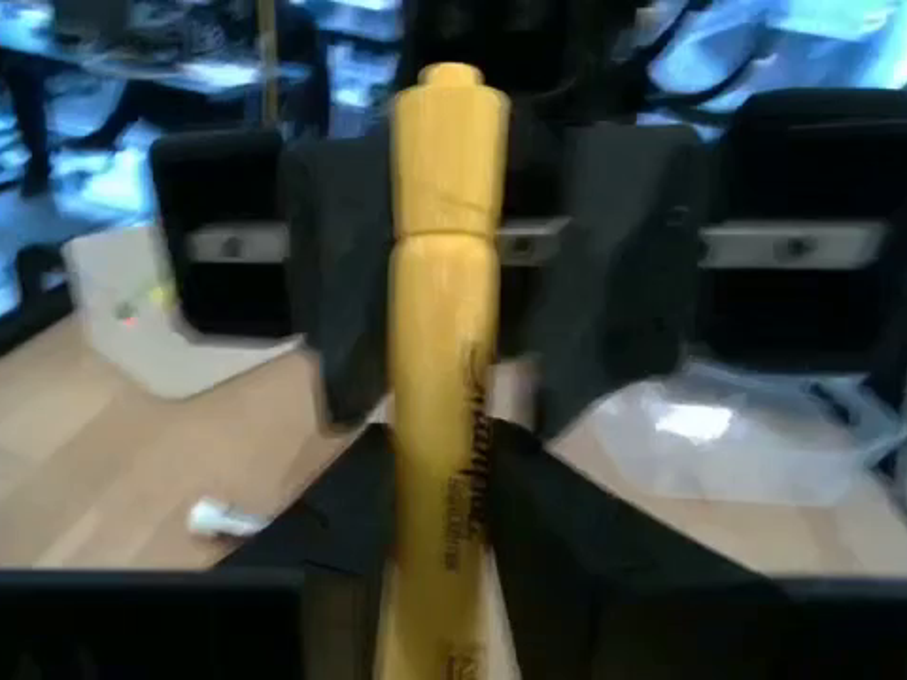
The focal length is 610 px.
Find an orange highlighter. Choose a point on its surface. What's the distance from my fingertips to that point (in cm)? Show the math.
Where the fingertips would meet: pixel (427, 452), depth ≈ 11.0 cm
Orange highlighter: pixel (450, 112), depth ≈ 9.3 cm
Forward = object depth - fingertip depth = 9.3 - 11.0 = -1.7 cm
Right of the fingertips ≈ 0.2 cm
Down from the fingertips ≈ -5.5 cm
Total distance = √(forward² + right² + down²) = √((-1.7)² + 0.2² + (-5.5)²) = 5.8 cm
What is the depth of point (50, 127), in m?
2.794
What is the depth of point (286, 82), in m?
2.320
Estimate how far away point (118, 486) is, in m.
0.375
